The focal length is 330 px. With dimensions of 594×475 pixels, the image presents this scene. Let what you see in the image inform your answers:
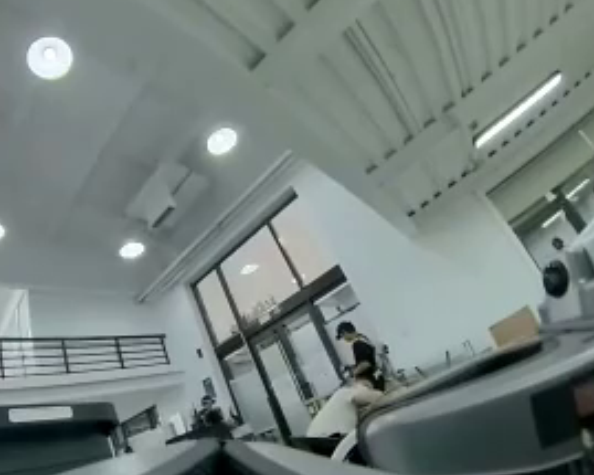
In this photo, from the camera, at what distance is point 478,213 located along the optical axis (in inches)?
182.10

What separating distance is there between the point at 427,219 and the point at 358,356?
7.469ft

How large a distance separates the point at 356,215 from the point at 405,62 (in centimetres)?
298.0

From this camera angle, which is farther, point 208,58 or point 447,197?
point 447,197

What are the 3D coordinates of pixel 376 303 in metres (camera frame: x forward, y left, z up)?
(4.825, -1.157, -0.928)

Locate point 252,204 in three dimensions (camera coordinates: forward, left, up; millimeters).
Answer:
(6151, 793, 620)

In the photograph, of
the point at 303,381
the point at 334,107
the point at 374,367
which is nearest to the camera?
the point at 334,107

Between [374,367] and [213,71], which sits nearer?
[213,71]

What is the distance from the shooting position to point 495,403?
0.304ft

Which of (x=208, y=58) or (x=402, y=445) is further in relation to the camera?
(x=208, y=58)

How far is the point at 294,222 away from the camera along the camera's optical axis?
6335mm

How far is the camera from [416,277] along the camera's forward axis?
4.72m

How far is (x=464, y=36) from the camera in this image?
2490 millimetres

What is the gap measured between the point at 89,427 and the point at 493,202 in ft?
17.56

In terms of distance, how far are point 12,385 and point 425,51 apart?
21.761 feet

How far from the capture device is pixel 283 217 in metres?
6.46

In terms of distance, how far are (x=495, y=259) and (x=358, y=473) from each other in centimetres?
507.8

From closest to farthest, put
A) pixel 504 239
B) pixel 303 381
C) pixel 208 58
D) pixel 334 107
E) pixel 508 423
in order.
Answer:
pixel 508 423, pixel 208 58, pixel 334 107, pixel 504 239, pixel 303 381

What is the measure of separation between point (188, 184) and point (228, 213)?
94.2cm

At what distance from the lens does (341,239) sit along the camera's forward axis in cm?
528.6

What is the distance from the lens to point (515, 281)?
4.23 metres

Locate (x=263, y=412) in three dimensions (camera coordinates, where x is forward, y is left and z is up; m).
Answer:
(5.664, 0.502, -3.214)

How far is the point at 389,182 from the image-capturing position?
3.47 meters
